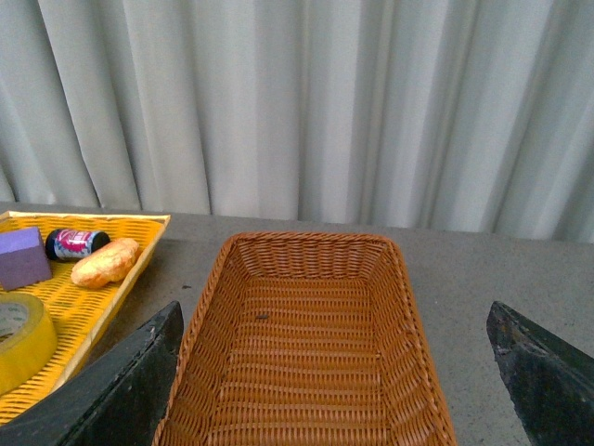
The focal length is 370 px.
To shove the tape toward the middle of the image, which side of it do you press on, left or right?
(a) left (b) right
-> (a) left
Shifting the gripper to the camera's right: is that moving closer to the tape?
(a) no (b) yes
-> (a) no
